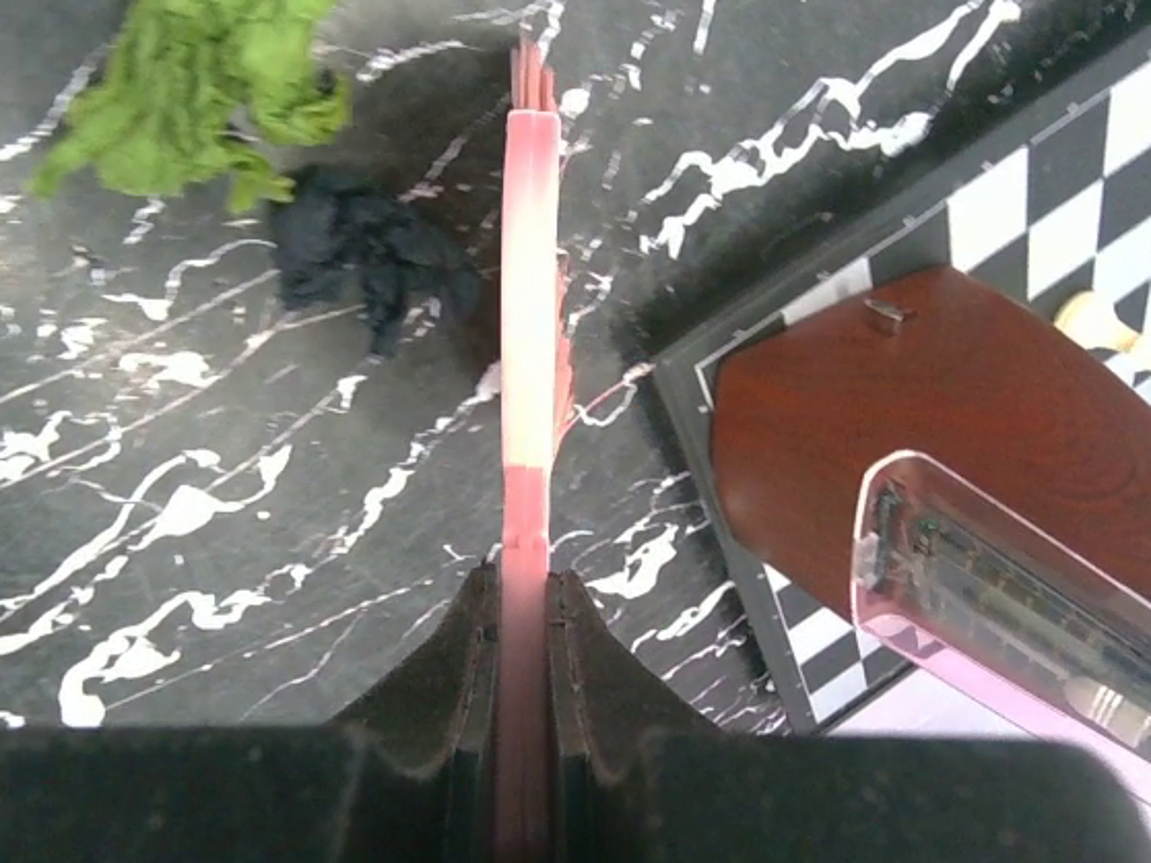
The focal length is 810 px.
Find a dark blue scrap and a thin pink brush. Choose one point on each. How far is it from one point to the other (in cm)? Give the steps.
Dark blue scrap: pixel (343, 232), depth ≈ 21.2 cm
Thin pink brush: pixel (537, 352), depth ≈ 14.1 cm
Offset across the image ≈ 6.6 cm
Depth offset = 21.2 − 14.1 = 7.1 cm
Total distance = √(offset across the image² + depth offset²) = √(6.6² + 7.1²) = 9.7 cm
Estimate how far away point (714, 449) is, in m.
0.29
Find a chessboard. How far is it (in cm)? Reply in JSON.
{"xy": [1063, 203], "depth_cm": 30.4}
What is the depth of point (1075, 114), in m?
0.28
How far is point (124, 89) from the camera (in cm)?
17.6
